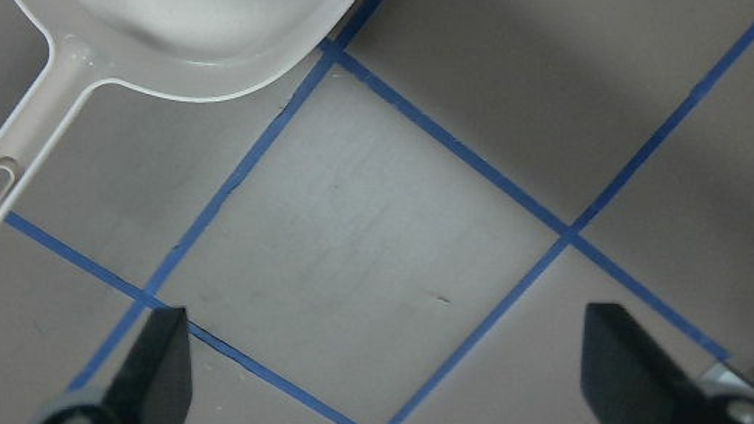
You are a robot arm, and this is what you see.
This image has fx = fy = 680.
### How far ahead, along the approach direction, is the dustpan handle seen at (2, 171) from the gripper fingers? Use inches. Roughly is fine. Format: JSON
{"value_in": 12}

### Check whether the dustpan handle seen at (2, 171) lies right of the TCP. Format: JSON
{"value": false}

